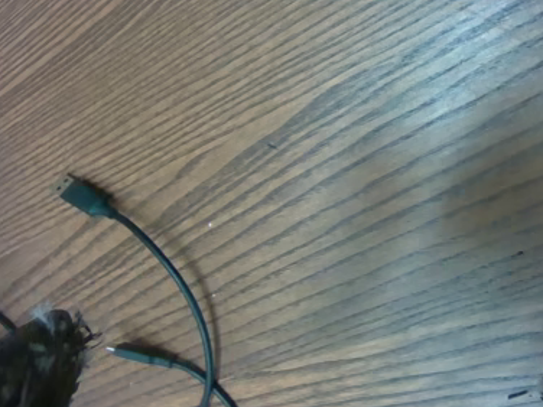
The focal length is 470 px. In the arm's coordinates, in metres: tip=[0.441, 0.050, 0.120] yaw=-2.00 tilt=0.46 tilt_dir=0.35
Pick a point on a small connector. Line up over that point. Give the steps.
Small connector: at (74, 189)
Going straight down, the gripper lands at: (414, 214)
Error right in the picture ≈ -0.199 m
Error up in the picture ≈ 0.000 m
Picture right, in the arm's axes = (cos(yaw), sin(yaw)) = (cos(-2.00), sin(-2.00)) = (-0.416, -0.909)
Picture up, in the arm's axes = (-sin(yaw), cos(yaw)) = (0.909, -0.416)
Move = error right * picture right + error up * picture up = -0.199 * (-0.416, -0.909) + 0.000 * (0.909, -0.416) = (0.083, 0.181) m
Target = tip + move = (0.441, 0.050) + (0.083, 0.181) = (0.524, 0.231) m
Length of the move = sqrt(0.083^2 + 0.181^2) = 0.199 m
Lined up to begin with (within 0.02 m)? 0.199 >= 0.02, so no
